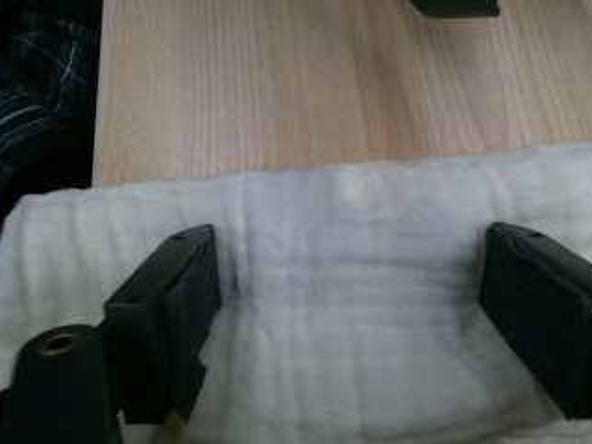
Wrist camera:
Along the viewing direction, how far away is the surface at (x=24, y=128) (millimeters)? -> About 169 mm from the camera.
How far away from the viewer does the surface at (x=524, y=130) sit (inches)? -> The camera is 4.6 in from the surface at (x=524, y=130).
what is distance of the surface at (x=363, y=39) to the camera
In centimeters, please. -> 13.2 cm.
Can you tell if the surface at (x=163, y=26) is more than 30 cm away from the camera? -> No.
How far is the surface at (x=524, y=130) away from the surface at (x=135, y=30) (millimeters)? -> Best guess: 130 mm.
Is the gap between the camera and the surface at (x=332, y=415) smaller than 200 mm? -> Yes.
